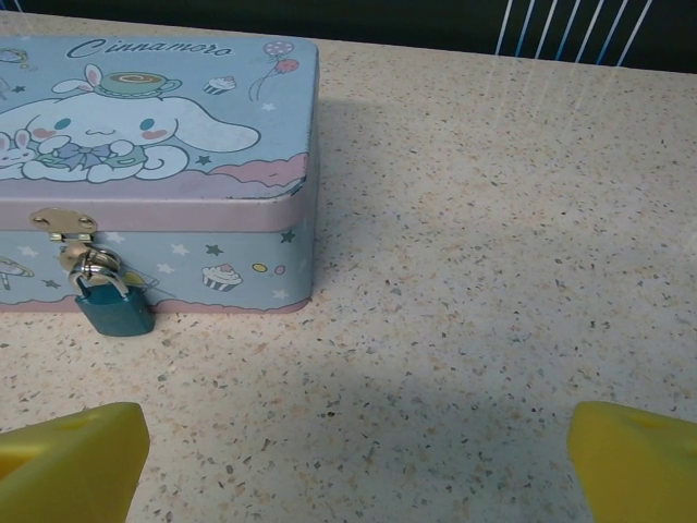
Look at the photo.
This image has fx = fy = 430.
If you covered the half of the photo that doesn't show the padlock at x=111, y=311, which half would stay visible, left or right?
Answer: left
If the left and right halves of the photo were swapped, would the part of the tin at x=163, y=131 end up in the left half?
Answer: no
